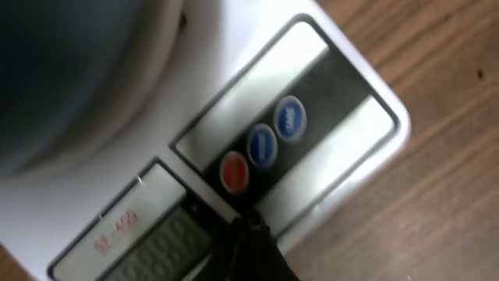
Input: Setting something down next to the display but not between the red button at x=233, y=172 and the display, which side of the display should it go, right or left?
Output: left
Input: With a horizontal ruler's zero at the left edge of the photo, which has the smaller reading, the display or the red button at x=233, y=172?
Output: the display
